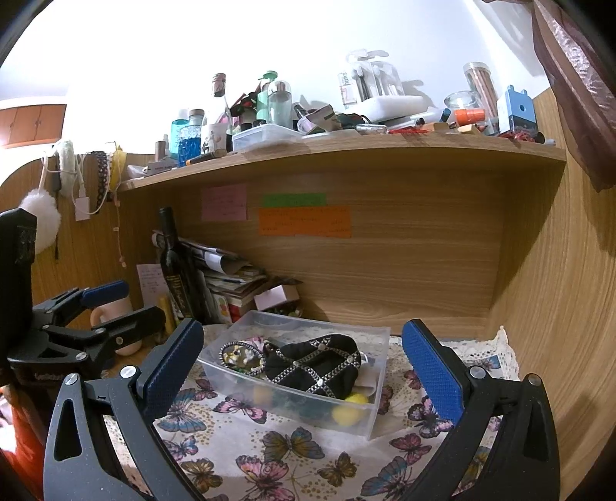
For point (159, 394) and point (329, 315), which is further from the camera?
point (329, 315)

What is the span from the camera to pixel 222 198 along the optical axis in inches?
21.62

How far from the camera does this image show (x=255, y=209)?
524 millimetres

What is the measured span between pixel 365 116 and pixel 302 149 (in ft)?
0.29

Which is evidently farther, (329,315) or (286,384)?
(329,315)

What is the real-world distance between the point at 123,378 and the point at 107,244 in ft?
1.64

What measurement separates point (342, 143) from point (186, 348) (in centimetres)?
22.5

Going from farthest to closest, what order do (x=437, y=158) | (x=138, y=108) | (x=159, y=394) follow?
(x=138, y=108) → (x=437, y=158) → (x=159, y=394)

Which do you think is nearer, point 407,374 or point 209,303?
point 407,374

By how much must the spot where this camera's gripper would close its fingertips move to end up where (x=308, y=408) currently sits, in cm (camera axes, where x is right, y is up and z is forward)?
(0.6, -14.5, 11.1)

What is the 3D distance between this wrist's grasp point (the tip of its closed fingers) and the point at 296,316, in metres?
0.36

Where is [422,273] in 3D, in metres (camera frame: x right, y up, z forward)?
(0.234, -0.035, 0.425)

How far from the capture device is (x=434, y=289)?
0.42 m

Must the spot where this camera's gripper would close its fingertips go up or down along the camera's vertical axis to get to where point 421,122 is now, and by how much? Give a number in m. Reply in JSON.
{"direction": "up", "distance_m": 0.175}

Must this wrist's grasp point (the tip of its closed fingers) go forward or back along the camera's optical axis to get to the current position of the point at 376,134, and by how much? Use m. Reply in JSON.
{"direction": "forward", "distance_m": 0.079}

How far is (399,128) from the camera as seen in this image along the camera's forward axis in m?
0.21

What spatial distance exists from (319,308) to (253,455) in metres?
0.35

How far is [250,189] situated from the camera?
0.52 metres

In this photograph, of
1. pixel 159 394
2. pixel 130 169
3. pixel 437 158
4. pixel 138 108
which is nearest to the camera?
pixel 159 394

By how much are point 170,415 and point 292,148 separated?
1.298ft

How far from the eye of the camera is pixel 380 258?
45.1 cm

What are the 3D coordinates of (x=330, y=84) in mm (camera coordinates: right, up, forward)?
(53, 329, 371)

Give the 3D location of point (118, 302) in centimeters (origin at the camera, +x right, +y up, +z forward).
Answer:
(-37.0, -9.5, 36.3)

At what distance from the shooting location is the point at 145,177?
0.35 meters

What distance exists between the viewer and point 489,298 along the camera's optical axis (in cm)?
37.4

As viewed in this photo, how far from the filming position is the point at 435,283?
0.42 meters

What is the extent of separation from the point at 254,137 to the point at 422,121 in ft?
0.60
